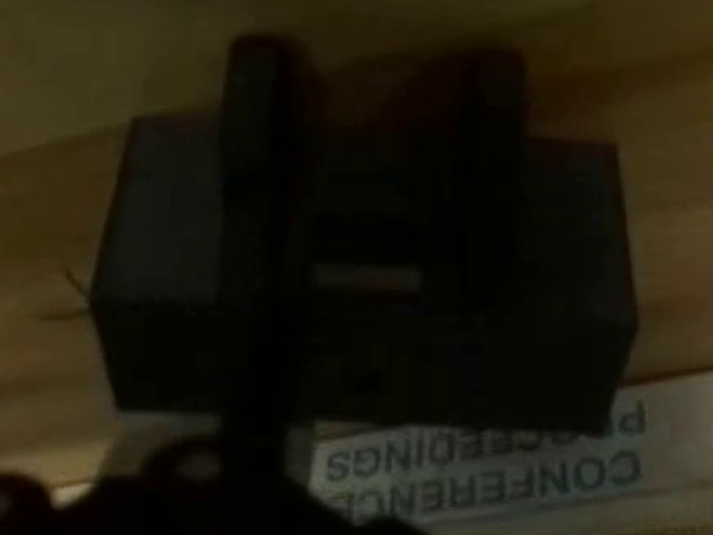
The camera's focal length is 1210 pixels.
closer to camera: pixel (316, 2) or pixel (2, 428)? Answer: I'd say pixel (316, 2).
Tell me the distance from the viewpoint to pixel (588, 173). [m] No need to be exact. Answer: The depth is 0.18m.
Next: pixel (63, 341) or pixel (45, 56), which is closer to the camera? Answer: Pixel (45, 56) is the nearer one.
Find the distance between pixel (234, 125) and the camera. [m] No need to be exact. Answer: Somewhere near 0.16m.
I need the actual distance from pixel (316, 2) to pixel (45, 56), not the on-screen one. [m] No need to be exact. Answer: Best guess: 0.04m.
